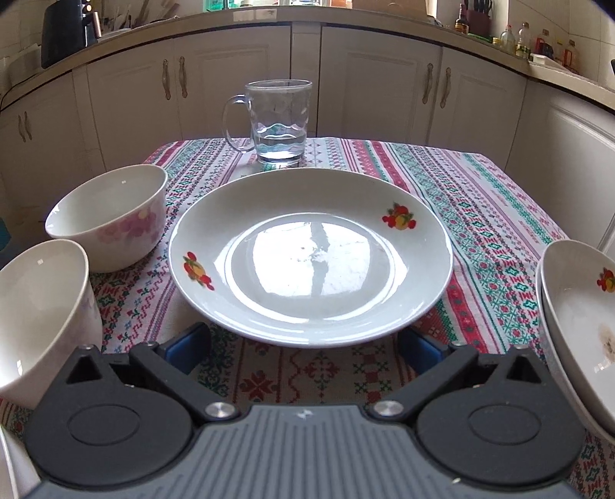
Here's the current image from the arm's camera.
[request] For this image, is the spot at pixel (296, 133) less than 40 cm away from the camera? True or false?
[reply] true
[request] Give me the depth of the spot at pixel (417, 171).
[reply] 33.6 cm
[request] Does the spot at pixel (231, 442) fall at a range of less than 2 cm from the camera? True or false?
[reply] false
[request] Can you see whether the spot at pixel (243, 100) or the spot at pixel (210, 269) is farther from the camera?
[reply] the spot at pixel (243, 100)
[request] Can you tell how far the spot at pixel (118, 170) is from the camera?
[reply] 21.4 cm
